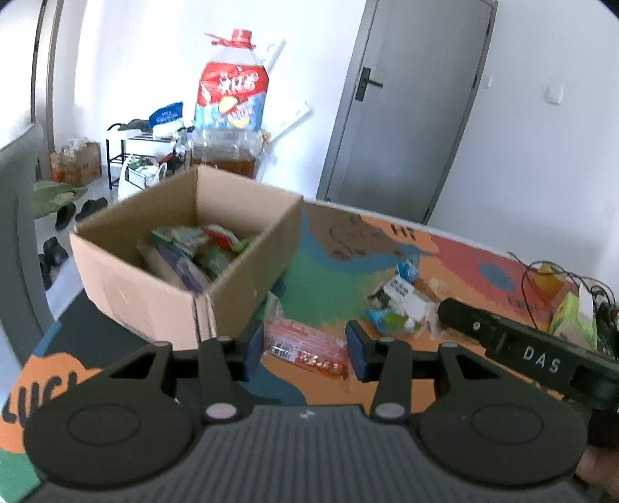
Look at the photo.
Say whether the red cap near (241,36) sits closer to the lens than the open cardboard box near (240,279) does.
no
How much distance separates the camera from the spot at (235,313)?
roughly 21.6 centimetres
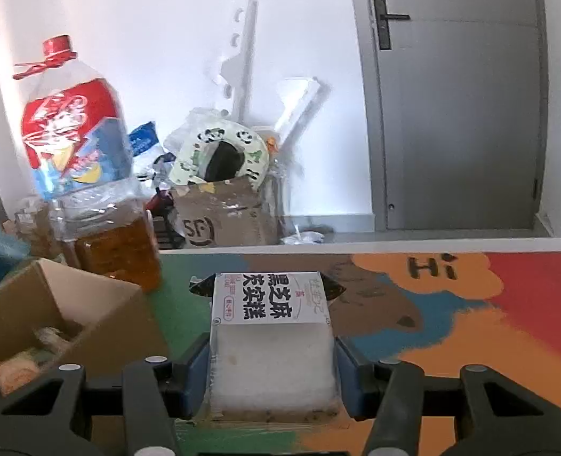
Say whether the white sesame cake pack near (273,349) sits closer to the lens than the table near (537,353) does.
yes
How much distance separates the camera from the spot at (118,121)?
roughly 36.9 centimetres
